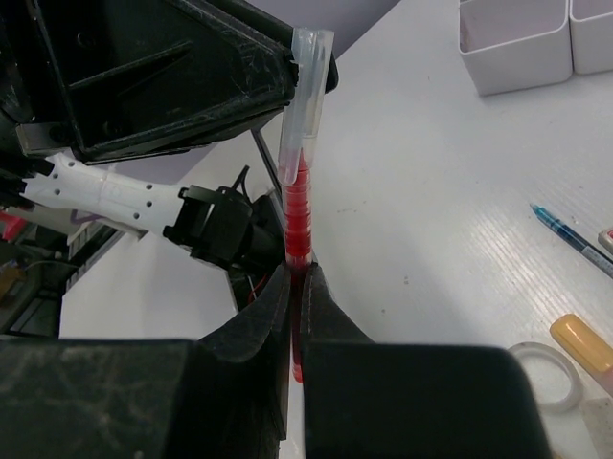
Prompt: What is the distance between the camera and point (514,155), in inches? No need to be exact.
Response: About 15 inches

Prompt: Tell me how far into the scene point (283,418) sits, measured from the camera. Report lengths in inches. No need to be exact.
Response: About 3 inches

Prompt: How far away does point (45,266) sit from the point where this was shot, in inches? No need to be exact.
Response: About 90 inches

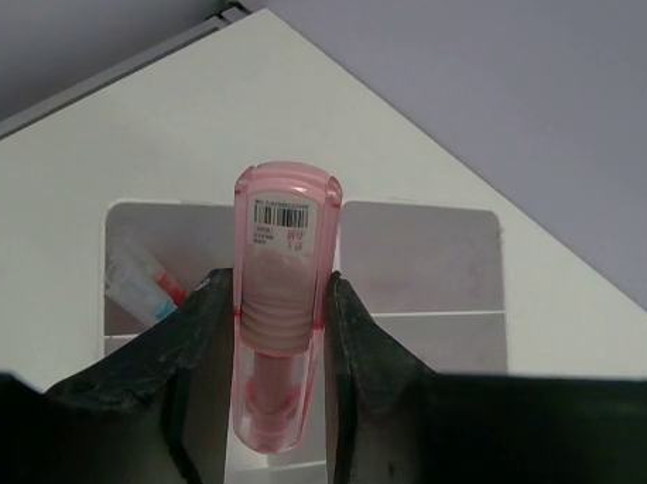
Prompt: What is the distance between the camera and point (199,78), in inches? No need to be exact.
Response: About 18 inches

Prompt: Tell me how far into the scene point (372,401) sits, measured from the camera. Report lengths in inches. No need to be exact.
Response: About 3 inches

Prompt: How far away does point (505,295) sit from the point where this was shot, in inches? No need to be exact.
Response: About 11 inches

